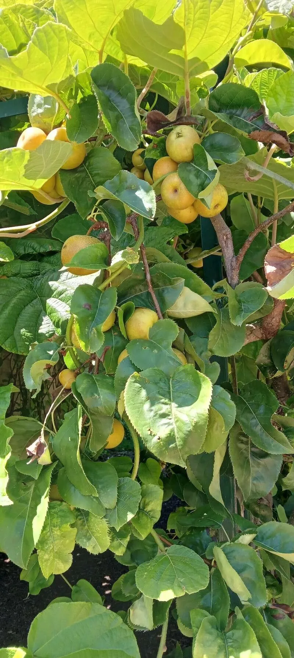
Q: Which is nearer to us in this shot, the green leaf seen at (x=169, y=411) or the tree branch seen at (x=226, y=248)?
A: green leaf
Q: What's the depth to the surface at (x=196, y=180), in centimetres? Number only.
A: 68.6
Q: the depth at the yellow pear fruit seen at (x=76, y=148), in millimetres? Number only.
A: 716
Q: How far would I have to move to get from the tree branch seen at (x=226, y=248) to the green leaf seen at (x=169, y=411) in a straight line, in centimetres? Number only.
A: 30.5
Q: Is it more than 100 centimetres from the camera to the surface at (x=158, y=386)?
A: Nope.
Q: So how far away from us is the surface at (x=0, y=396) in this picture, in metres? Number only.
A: 0.789
